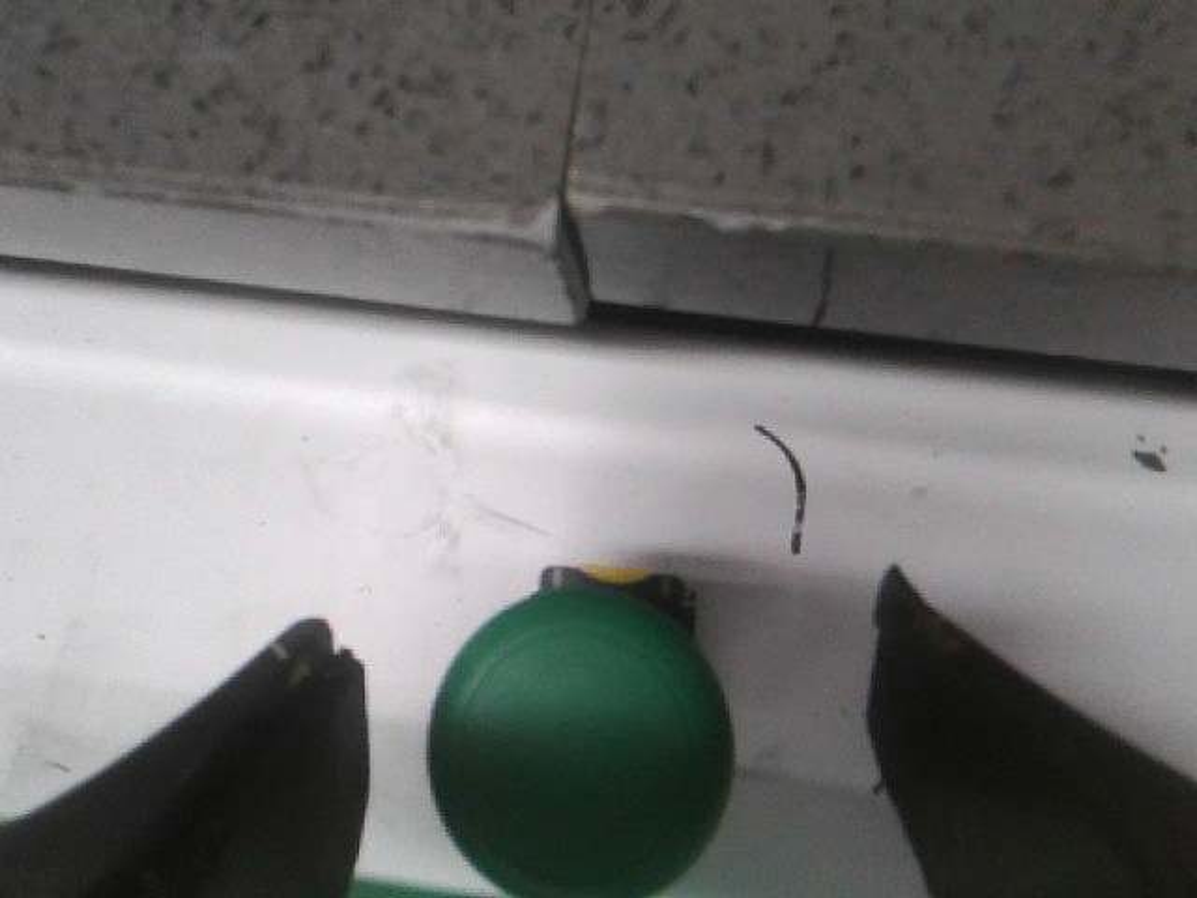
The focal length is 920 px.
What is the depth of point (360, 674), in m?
0.120
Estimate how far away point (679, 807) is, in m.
0.109
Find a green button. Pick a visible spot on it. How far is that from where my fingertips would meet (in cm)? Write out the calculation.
Where the fingertips would meet: at (616, 680), depth ~ 11.7 cm
Green button: at (580, 738), depth ~ 11.1 cm
Forward = object depth - fingertip depth = 11.1 - 11.7 = -0.6 cm
Right of the fingertips ~ -0.4 cm
Down from the fingertips ~ 0.5 cm
Distance = sqrt(forward**2 + right**2 + down**2) = sqrt((-0.6)**2 + (-0.4)**2 + 0.5**2) = 0.9 cm
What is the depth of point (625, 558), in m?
0.189
